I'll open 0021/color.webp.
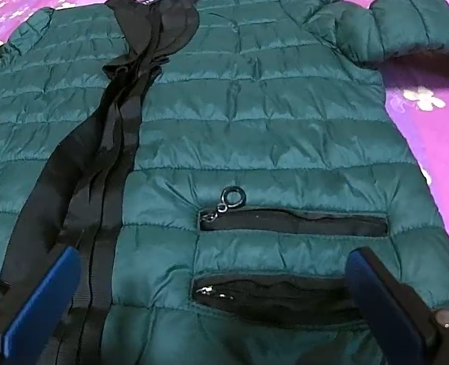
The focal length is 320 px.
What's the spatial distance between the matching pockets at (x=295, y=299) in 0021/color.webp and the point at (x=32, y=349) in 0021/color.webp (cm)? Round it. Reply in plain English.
approx 12 centimeters

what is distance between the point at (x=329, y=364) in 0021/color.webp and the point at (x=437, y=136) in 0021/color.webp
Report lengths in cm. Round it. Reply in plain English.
approx 22 centimeters

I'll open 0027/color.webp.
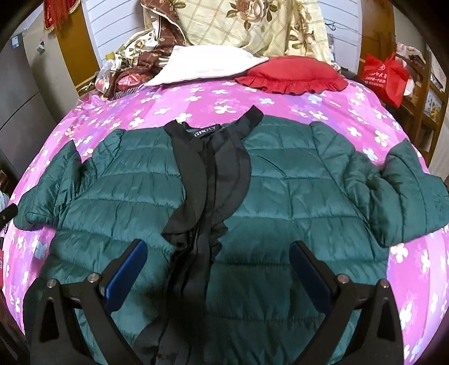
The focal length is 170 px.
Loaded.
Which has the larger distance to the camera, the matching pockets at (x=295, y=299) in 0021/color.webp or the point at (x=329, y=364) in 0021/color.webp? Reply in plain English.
The matching pockets at (x=295, y=299) in 0021/color.webp is the farther one.

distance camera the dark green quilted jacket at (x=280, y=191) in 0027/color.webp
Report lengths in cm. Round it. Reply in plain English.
The camera is 18 centimeters from the dark green quilted jacket at (x=280, y=191) in 0027/color.webp.

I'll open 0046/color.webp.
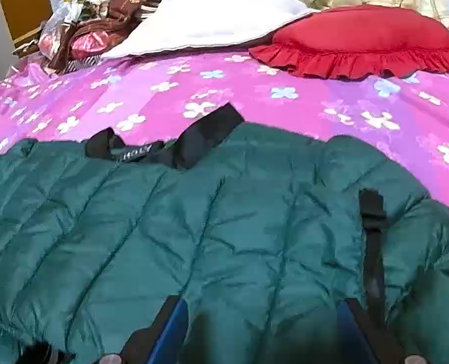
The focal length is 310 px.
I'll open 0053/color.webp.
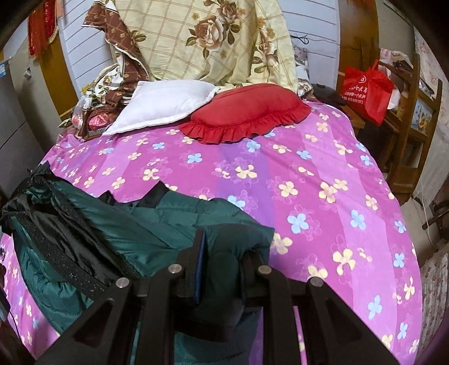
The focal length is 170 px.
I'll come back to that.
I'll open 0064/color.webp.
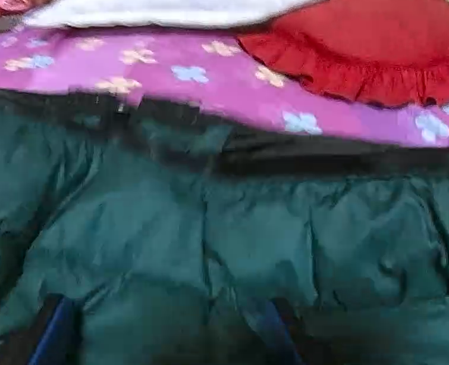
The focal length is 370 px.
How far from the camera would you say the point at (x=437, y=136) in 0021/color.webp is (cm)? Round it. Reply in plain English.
24 centimeters from the camera.

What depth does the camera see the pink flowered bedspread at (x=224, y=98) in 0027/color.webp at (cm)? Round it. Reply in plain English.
39 centimeters.

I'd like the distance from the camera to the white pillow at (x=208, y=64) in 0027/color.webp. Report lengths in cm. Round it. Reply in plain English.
Around 47 centimeters.

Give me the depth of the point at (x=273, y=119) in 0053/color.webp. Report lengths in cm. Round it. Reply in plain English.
Around 46 centimeters.

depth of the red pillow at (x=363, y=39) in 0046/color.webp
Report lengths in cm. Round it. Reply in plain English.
41 centimeters or so.

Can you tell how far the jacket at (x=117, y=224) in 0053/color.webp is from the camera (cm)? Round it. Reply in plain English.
The jacket at (x=117, y=224) in 0053/color.webp sits about 15 centimeters away.

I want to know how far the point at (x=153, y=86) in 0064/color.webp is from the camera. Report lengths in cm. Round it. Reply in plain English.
The point at (x=153, y=86) in 0064/color.webp sits about 37 centimeters away.

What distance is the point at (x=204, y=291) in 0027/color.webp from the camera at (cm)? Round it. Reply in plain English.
The point at (x=204, y=291) in 0027/color.webp sits about 12 centimeters away.

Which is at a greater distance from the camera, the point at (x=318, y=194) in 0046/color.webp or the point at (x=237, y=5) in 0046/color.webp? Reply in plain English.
The point at (x=237, y=5) in 0046/color.webp is more distant.

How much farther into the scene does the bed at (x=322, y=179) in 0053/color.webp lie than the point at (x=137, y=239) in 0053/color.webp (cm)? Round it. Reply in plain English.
About 16 centimeters further away.

